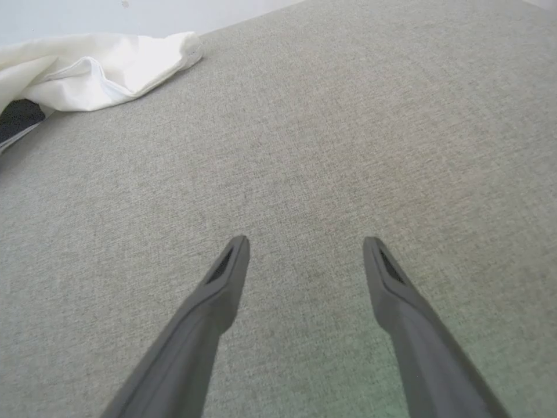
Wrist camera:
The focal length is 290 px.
viewer distance to the spot at column 349, row 343 ... 11 centimetres
the spot at column 128, row 78 depth estimate ... 26 centimetres
farthest of the spot at column 92, row 234 and the spot at column 48, row 120 ... the spot at column 48, row 120
the spot at column 413, row 254 depth (from camera) ... 12 centimetres
